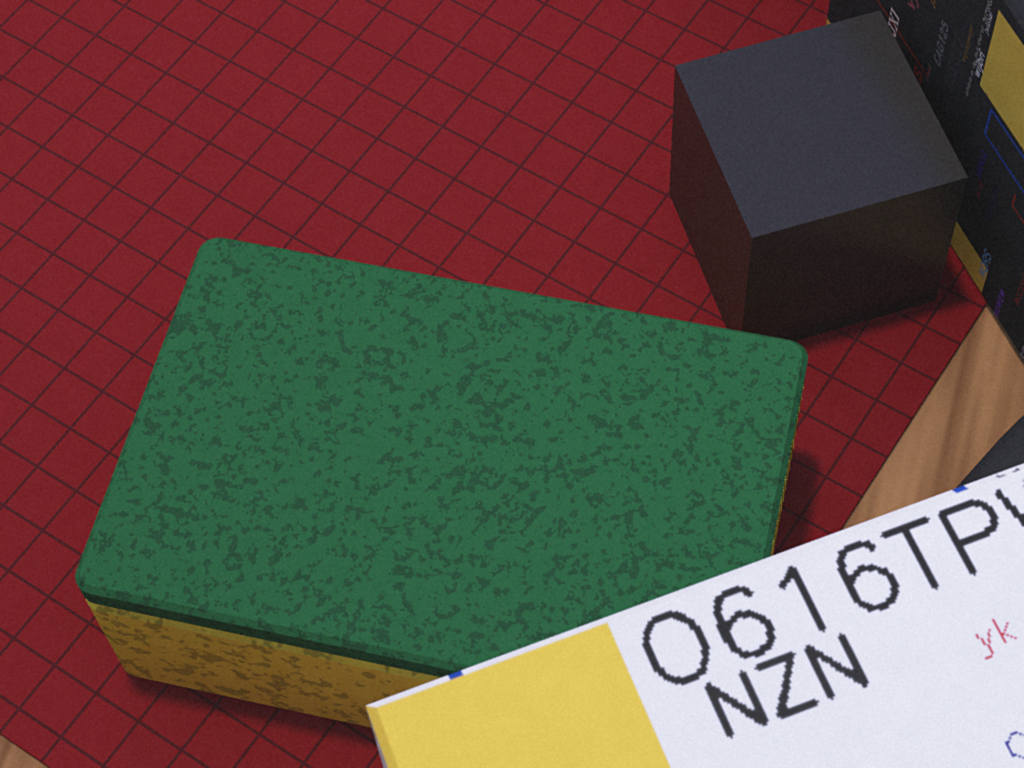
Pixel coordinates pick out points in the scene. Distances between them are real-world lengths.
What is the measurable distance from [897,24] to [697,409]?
0.095 metres

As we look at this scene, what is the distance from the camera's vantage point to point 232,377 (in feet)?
1.098

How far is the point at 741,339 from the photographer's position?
0.334 meters

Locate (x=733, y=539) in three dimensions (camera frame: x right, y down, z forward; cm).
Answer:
(3.5, 2.5, 31.6)

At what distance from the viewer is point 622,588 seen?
0.312 m

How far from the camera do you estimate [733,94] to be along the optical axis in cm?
35.8

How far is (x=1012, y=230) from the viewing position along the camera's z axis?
1.172 ft

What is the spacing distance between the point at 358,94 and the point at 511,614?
143 millimetres

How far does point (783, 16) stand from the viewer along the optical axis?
16.45 inches

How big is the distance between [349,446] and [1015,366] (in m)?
0.131

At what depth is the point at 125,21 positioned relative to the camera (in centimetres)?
42.5

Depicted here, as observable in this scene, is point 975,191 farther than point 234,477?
Yes

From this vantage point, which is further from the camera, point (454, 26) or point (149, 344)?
point (454, 26)

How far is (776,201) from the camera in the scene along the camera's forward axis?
34.6 cm

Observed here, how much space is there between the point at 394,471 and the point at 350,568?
18 millimetres

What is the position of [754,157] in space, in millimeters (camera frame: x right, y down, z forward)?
(43, -40, 351)

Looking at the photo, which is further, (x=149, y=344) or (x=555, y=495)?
(x=149, y=344)
